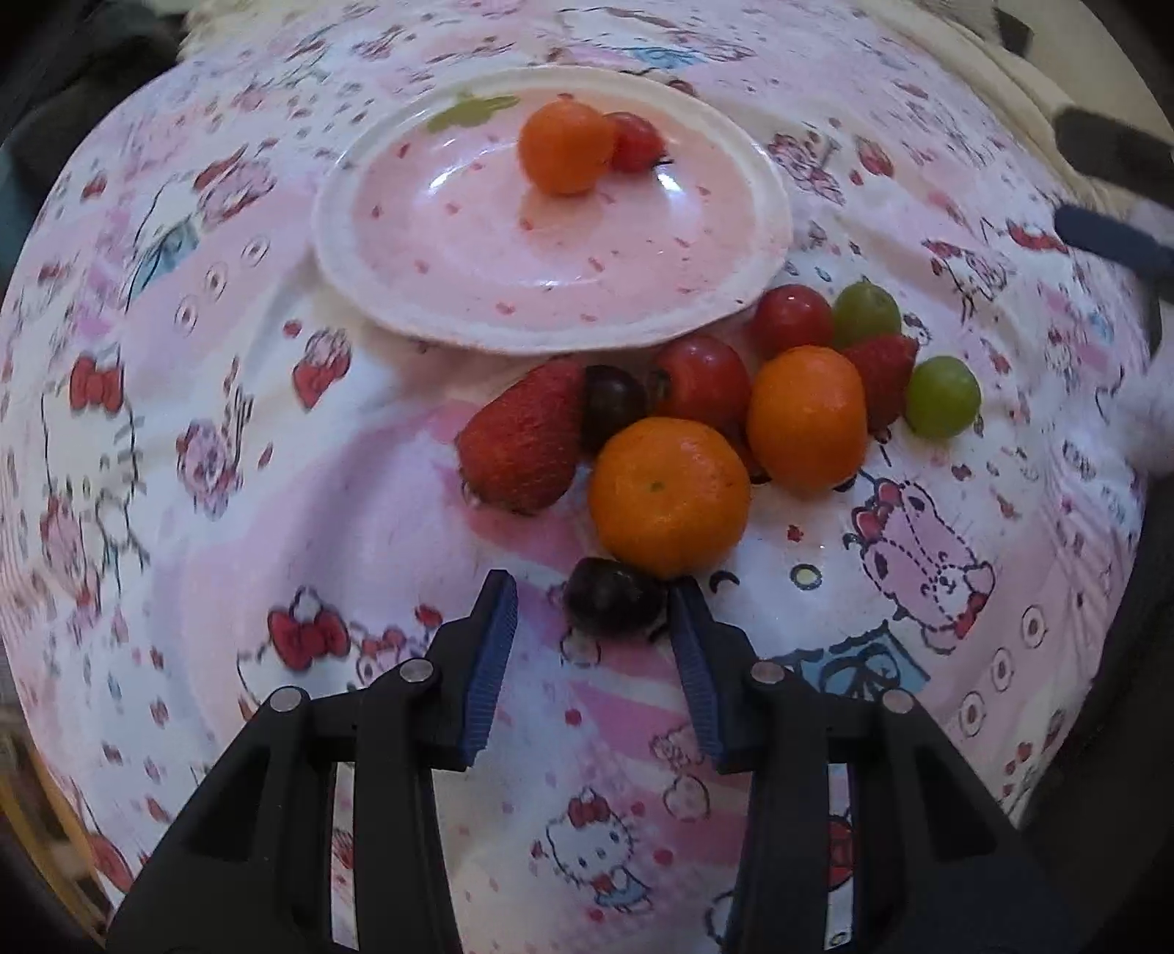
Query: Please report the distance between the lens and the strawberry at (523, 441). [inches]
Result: It's about 4.4 in away.
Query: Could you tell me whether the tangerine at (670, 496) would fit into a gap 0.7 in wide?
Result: No.
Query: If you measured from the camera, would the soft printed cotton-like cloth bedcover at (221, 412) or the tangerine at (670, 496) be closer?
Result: That would be the tangerine.
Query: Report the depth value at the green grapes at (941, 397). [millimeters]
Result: 124 mm from the camera.
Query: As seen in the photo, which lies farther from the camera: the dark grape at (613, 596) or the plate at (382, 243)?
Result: The plate, I'd say.
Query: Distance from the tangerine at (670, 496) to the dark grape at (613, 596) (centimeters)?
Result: The distance is about 2.8 cm.
